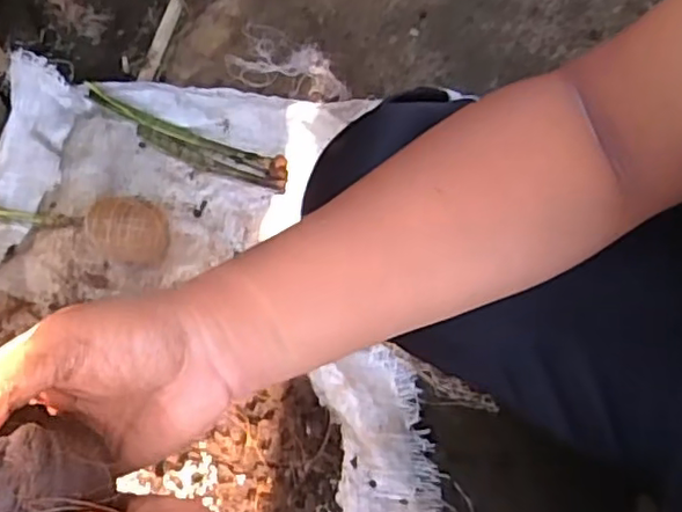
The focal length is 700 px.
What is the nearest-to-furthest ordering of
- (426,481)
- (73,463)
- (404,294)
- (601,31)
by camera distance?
(73,463), (404,294), (426,481), (601,31)

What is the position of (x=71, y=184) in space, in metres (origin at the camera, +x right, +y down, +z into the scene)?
(-0.343, -0.091, 0.858)

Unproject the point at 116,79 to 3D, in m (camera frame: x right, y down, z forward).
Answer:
(-0.307, -0.242, 0.928)

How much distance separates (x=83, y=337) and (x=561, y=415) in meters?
0.327

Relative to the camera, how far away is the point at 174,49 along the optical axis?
3.184 feet

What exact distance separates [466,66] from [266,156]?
300 millimetres

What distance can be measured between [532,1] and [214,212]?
542 millimetres

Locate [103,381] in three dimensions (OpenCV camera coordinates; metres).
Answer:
(-0.101, 0.053, 0.289)

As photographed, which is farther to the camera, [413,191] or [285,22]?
[285,22]

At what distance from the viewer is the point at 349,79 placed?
96.2 centimetres

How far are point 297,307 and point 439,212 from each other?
3.34 inches

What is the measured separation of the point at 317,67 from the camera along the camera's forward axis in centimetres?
96.4

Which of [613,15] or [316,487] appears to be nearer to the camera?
[316,487]

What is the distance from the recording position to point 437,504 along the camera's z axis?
0.723 m

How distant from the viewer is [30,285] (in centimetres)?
81.3

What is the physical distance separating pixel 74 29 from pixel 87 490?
866 millimetres

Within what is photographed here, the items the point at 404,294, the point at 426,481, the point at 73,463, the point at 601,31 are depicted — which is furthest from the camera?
the point at 601,31

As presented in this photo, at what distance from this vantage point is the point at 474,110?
15.18 inches

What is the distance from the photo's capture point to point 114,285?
2.738 ft

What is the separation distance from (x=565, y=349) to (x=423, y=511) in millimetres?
316

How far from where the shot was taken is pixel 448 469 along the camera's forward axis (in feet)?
2.437

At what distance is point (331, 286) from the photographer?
340 mm
